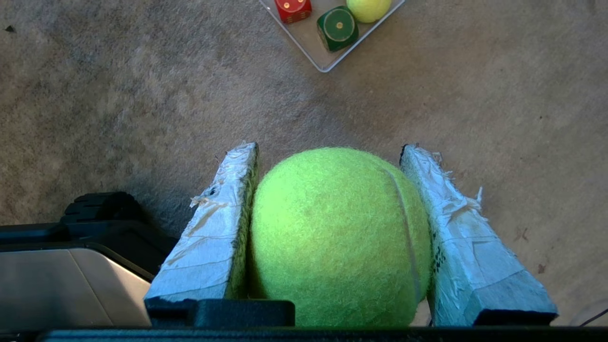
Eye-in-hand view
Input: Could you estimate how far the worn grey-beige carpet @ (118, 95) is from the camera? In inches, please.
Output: About 20.5 in
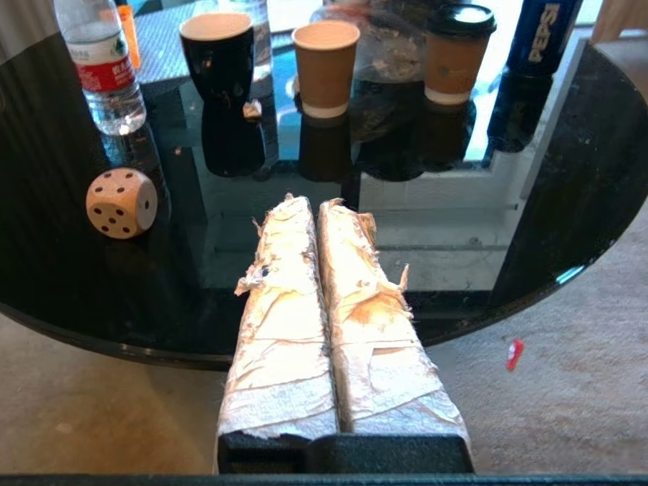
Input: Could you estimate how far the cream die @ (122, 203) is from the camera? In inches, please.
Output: About 15.7 in
